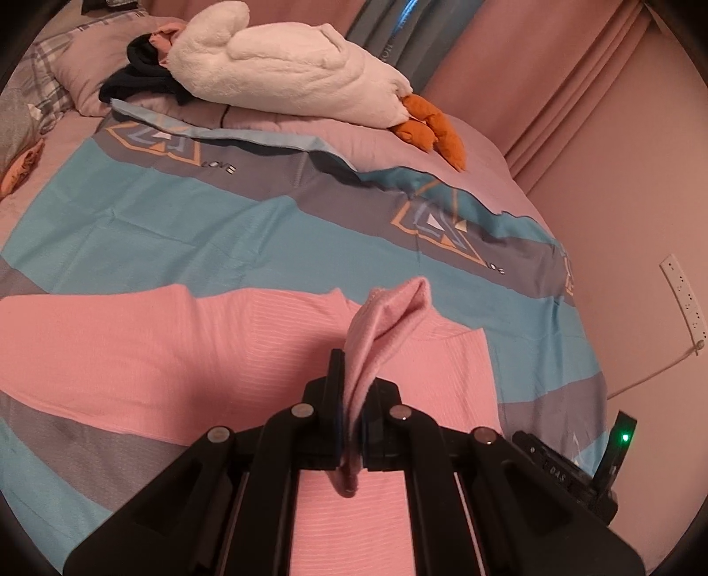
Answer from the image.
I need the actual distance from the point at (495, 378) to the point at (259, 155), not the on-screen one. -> Roughly 533 millimetres in a straight line.
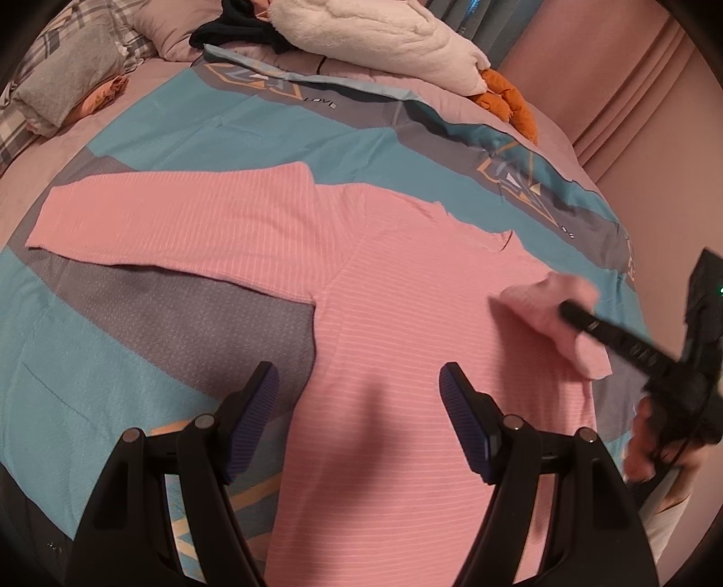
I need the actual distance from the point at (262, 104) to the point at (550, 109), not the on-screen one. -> Roughly 1347 millimetres in a straight line.
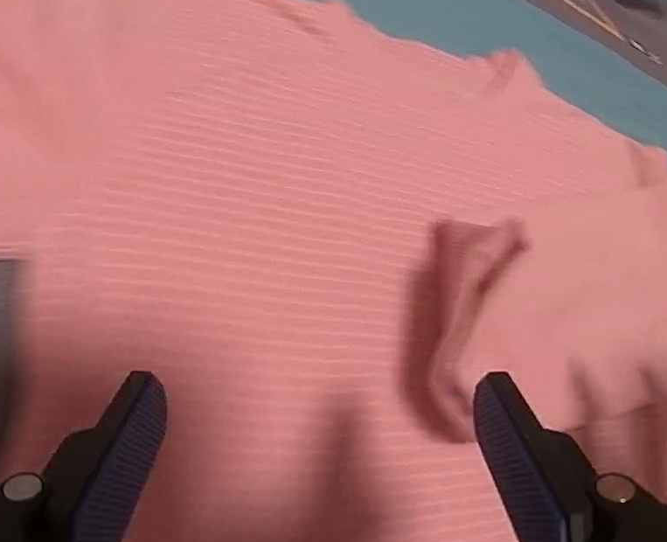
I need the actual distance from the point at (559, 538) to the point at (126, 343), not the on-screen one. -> Roughly 141 millimetres in a straight line.
